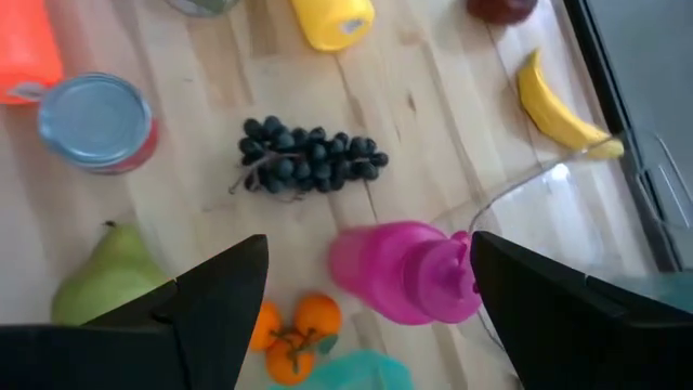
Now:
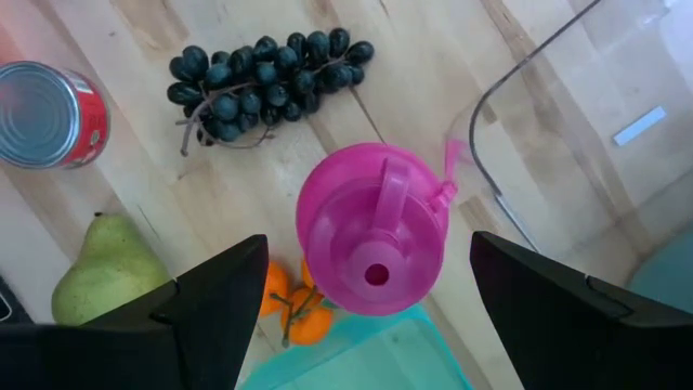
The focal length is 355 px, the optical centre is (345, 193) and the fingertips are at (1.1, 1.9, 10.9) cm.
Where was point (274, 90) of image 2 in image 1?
[321, 167]
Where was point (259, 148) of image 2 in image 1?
[285, 205]
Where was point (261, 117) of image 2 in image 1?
[298, 182]
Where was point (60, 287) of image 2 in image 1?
[63, 289]
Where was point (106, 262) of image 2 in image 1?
[114, 270]
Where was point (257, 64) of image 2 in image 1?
[313, 144]
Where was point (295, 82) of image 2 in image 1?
[337, 166]
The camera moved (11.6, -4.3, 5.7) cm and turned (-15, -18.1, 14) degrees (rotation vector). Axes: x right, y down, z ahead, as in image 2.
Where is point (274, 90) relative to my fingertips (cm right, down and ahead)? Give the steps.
In image 1: (321, 167)
Lens distortion: small
Corrected for the turn = (321, 167) rotated by (15, 18.1, -14) degrees = (418, 60)
Parallax in x = 418 - 274 = 144 px
Pixels from centre = 418 - 345 = 73 px
Depth = (focal length * move right - pixels from centre * move ahead) / parallax = (355 * 11.6 - 73 * 5.7) / 144 = (4118 - 416.1) / 144 = 3701.9 / 144 = 25.7 cm
Right of the camera = (x - centre x) * depth / focal length = (274 - 345) * 25.7 / 355 = -5.1 cm
Down from the camera = (y - centre y) * depth / focal length = (90 - 193) * 25.7 / 355 = -7.5 cm
From the fingertips = (right, down, depth) - fingertips = (-5.1, -7.5, 25.7) - (1.1, 1.9, 10.9) = (-6.2, -9.4, 14.8) cm
Between the fingers? no
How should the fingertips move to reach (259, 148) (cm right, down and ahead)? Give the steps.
In image 1: (285, 205)
Lens distortion: small
Corrected for the turn = (285, 205) rotated by (15, 18.1, -14) degrees = (391, 112)
Parallax in x = 391 - 259 = 132 px
Pixels from centre = 391 - 345 = 46 px
Depth = (focal length * move right - pixels from centre * move ahead) / parallax = (355 * 11.6 - 46 * 5.7) / 132 = (4118 - 262.2) / 132 = 3855.8 / 132 = 29.2 cm
Right of the camera = (x - centre x) * depth / focal length = (259 - 345) * 29.2 / 355 = -7.1 cm
Down from the camera = (y - centre y) * depth / focal length = (148 - 193) * 29.2 / 355 = -3.7 cm
From the fingertips = (right, down, depth) - fingertips = (-7.1, -3.7, 29.2) - (1.1, 1.9, 10.9) = (-8.2, -5.6, 18.3) cm
Between the fingers? no
